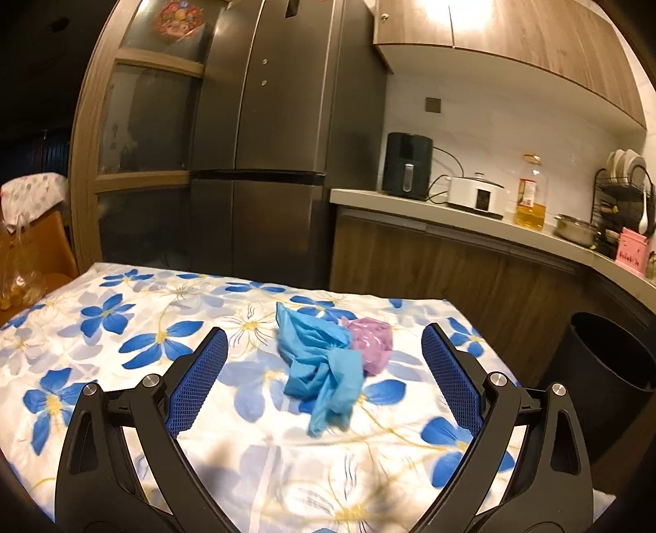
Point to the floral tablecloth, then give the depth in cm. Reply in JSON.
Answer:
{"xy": [135, 328], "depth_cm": 22.9}

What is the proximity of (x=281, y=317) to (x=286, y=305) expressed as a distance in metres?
0.090

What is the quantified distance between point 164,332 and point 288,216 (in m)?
0.625

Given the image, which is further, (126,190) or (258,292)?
(126,190)

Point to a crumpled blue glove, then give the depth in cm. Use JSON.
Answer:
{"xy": [319, 369], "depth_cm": 18.7}

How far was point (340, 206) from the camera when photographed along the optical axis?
2.826ft

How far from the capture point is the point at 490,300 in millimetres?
689

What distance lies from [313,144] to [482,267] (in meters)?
0.659

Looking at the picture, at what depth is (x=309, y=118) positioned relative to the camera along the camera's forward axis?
2.274ft

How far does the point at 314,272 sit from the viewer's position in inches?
35.23

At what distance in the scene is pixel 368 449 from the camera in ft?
0.471

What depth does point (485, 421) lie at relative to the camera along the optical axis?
49 mm

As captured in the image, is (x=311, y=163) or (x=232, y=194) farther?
(x=232, y=194)

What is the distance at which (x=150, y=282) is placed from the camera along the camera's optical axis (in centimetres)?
34.9

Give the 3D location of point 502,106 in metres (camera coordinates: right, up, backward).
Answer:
(0.939, 0.818, -0.874)

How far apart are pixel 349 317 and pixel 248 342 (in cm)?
15.1

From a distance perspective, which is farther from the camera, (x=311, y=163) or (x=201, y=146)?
(x=201, y=146)

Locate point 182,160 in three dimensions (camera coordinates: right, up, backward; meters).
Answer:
(-0.738, 0.519, -1.063)

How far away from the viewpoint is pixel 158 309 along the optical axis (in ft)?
0.915
